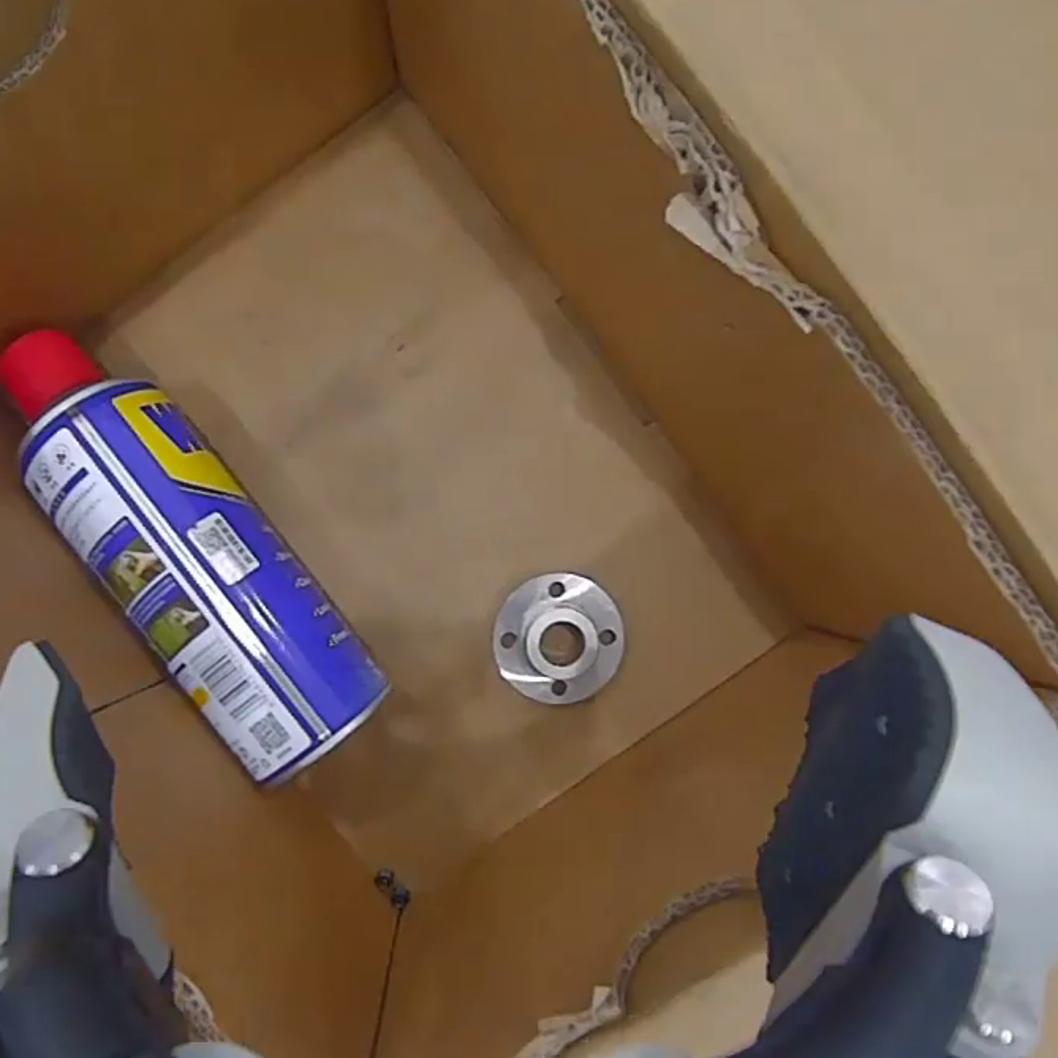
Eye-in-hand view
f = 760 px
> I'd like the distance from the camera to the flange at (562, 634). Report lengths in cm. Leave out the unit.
32.8
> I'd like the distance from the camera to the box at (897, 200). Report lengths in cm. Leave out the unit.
15.7
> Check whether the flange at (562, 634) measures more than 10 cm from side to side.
Nope.
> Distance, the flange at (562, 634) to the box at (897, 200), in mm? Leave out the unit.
205
